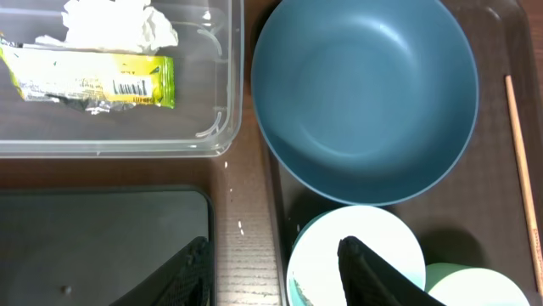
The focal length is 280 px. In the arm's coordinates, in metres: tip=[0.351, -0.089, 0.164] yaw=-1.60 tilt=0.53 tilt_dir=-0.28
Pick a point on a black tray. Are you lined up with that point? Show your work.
Black tray: pixel (467, 213)
Spot straight below the gripper: (246, 199)
Error right in the image ~ 0.236 m
Error up in the image ~ -0.017 m
Image right, in the arm's axes = (cos(yaw), sin(yaw)) = (cos(-1.60), sin(-1.60)) = (-0.029, -1.000)
Image up, in the arm's axes = (-sin(yaw), cos(yaw)) = (1.000, -0.029)
Move = error right * image right + error up * image up = 0.236 * (-0.029, -1.000) + (-0.017) * (1.000, -0.029) = (-0.024, -0.236) m
New position = tip + move = (0.351, -0.089) + (-0.024, -0.236) = (0.327, -0.325) m
Distance to move = sqrt((-0.024)**2 + (-0.236)**2) = 0.237 m
Lined up (within 0.02 m)? 0.237 >= 0.02, so no
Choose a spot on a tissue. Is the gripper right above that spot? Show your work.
Tissue: pixel (121, 25)
Spot straight below the gripper: (246, 199)
Error right in the image ~ -0.104 m
Error up in the image ~ 0.142 m
Image right, in the arm's axes = (cos(yaw), sin(yaw)) = (cos(-1.60), sin(-1.60)) = (-0.029, -1.000)
Image up, in the arm's axes = (-sin(yaw), cos(yaw)) = (1.000, -0.029)
Move = error right * image right + error up * image up = -0.104 * (-0.029, -1.000) + 0.142 * (1.000, -0.029) = (0.145, 0.100) m
New position = tip + move = (0.351, -0.089) + (0.145, 0.100) = (0.496, 0.011) m
Distance to move = sqrt(0.145**2 + 0.100**2) = 0.176 m
Lined up (within 0.02 m)? 0.176 >= 0.02, so no
